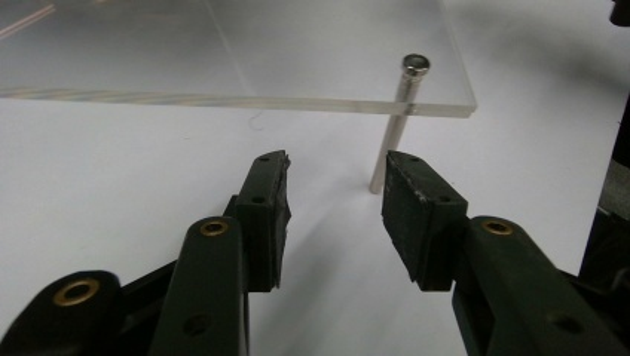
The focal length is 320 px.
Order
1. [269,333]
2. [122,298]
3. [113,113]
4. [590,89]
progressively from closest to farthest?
[122,298], [269,333], [113,113], [590,89]

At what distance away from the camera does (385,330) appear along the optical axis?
4.66 inches

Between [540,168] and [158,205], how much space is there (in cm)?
19.8

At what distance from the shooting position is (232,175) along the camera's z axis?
14.1 centimetres

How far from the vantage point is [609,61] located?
0.270 metres

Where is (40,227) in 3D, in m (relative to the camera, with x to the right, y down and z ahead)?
(-0.098, 0.018, 0.114)

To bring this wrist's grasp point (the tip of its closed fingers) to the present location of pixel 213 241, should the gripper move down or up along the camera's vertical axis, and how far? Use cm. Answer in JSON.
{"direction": "down", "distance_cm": 1.7}

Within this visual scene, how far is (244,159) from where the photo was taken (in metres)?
0.146

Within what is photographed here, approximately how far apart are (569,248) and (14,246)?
0.760ft

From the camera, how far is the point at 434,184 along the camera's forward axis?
0.251 ft

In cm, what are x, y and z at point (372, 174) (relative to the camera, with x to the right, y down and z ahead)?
(2.7, -0.2, 15.6)

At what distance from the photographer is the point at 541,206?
166mm

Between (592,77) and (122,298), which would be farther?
(592,77)

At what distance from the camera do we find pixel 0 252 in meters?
0.108

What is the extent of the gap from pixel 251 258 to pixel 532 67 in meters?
0.263

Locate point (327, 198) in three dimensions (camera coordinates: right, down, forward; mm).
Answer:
(6, 9, 144)

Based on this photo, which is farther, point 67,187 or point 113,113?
point 113,113

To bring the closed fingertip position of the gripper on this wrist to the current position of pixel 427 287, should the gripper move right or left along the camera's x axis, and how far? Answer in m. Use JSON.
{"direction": "right", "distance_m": 0.021}

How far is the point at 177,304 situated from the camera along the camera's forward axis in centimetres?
5.0

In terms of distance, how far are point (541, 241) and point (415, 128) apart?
83mm

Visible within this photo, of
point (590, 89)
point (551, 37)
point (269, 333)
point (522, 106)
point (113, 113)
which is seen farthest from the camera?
point (551, 37)

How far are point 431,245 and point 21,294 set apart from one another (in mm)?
126

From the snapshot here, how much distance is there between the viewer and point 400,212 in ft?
0.273

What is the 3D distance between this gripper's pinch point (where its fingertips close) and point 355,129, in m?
0.067

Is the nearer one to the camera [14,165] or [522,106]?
[14,165]

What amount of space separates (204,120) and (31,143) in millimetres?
69

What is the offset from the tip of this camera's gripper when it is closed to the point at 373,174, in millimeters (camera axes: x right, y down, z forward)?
(22, 3, 41)
